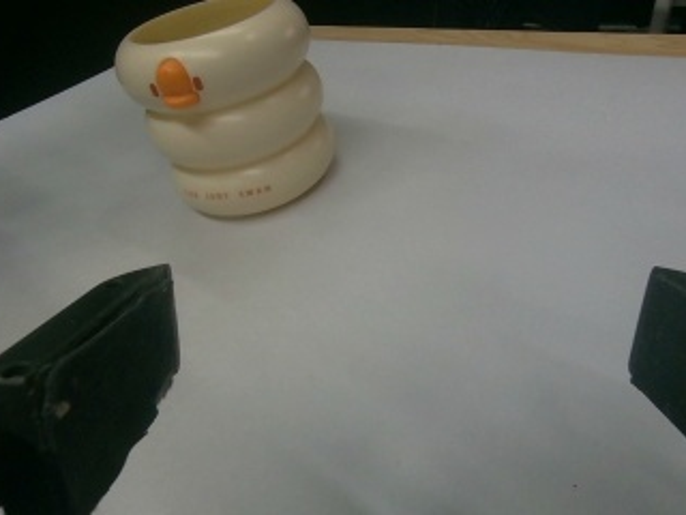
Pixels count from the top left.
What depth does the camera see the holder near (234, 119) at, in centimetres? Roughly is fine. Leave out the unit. 23
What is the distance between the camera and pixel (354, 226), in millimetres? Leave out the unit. 249
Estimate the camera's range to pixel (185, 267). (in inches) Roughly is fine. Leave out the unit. 10
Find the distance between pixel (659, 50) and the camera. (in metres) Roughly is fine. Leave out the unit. 0.37
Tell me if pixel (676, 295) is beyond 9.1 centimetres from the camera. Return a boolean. False
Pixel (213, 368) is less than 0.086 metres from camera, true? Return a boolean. False
